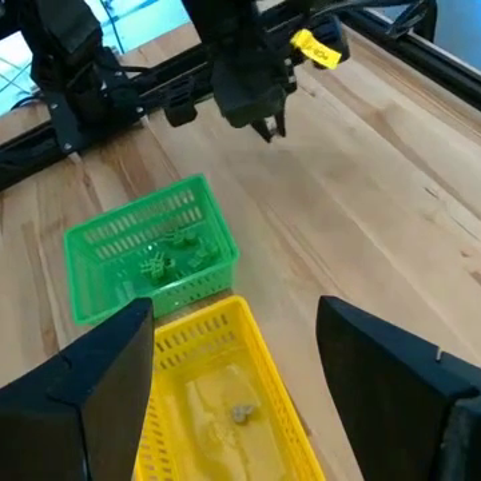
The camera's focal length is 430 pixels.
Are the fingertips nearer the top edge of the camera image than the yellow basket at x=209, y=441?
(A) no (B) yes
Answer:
B
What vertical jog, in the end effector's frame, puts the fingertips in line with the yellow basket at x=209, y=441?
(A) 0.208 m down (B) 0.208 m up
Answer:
A
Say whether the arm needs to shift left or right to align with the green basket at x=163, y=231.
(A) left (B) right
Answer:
A
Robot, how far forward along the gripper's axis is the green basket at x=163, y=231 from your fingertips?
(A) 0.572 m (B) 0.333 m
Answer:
B
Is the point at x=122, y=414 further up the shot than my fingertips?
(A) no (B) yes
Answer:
A
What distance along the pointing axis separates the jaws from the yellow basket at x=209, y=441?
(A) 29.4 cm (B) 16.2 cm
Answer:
B
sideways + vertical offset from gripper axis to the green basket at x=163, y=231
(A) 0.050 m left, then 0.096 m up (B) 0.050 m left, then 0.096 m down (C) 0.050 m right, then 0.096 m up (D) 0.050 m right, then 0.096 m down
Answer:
B
